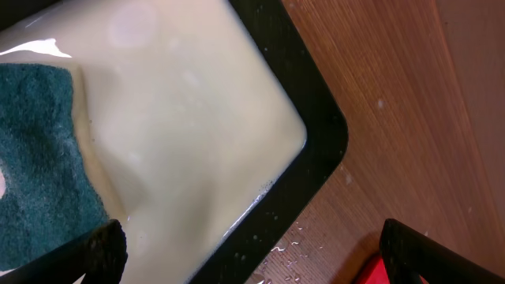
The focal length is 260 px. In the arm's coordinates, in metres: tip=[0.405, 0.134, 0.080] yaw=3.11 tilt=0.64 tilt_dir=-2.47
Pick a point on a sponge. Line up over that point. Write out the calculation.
Sponge: pixel (51, 206)
Where the gripper would land: (187, 185)
Gap right in the picture ≈ -0.071 m
Gap up in the picture ≈ 0.000 m
Picture right, in the arm's axes = (cos(yaw), sin(yaw)) = (cos(3.11), sin(3.11)) = (-1.000, 0.032)
Picture up, in the arm's axes = (-sin(yaw), cos(yaw)) = (-0.032, -1.000)
Move = gap right × picture right + gap up × picture up = -0.071 × (-1.000, 0.032) + 0.000 × (-0.032, -1.000) = (0.071, -0.002) m
Goal = tip + move = (0.405, 0.134) + (0.071, -0.002) = (0.476, 0.132) m
Length of the move = √(0.071² + (-0.002)²) = 0.071 m
Lined up before the move (within 0.02 m)? 0.071 ≥ 0.02, so no
